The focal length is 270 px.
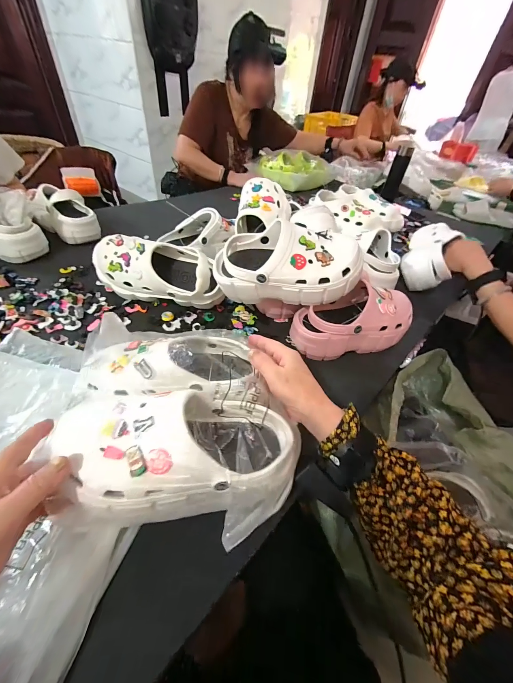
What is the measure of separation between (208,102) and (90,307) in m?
1.05

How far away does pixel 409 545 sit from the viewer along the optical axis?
0.894 ft

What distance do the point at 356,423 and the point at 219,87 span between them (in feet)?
4.58

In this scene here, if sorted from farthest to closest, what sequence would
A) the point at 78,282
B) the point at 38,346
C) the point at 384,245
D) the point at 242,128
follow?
the point at 242,128, the point at 384,245, the point at 78,282, the point at 38,346

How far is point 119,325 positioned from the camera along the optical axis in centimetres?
43.4

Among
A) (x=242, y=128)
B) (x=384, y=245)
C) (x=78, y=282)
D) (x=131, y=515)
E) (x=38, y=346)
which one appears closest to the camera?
(x=131, y=515)

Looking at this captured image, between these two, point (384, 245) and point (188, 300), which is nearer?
point (188, 300)

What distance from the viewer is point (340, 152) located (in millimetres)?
1346

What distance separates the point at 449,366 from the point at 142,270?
0.67 metres

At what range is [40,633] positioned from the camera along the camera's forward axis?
0.22 m

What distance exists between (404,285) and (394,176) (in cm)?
79.9

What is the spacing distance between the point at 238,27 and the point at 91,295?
1226mm

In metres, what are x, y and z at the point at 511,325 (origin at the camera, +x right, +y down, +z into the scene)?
(0.541, -0.034, 0.584)

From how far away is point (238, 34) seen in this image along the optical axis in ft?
3.48

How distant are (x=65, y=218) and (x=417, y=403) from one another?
959 mm

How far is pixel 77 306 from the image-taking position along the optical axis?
0.55 meters

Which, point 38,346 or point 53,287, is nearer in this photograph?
point 38,346

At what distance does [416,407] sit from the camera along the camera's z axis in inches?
24.98

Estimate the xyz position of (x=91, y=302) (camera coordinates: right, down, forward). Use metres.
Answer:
(-0.340, -0.081, 0.568)

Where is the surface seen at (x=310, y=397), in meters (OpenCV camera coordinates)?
(0.063, 0.065, 0.320)

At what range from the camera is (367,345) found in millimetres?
510

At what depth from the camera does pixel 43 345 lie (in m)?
0.47

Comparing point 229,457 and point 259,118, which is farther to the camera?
point 259,118
